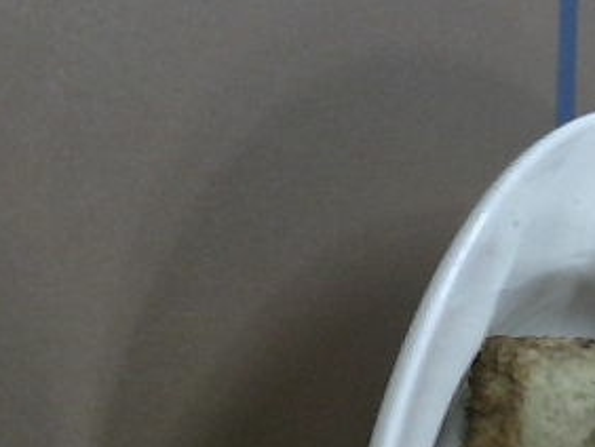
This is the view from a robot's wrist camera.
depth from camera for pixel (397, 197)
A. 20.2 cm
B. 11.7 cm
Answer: A
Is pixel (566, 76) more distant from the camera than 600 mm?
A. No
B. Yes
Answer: A
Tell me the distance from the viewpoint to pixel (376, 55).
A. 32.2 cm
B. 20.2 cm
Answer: B
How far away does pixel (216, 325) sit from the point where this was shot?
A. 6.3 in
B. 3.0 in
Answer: A
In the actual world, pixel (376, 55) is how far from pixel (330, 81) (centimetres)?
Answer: 1.7 cm
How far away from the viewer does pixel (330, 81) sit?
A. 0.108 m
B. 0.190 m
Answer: B
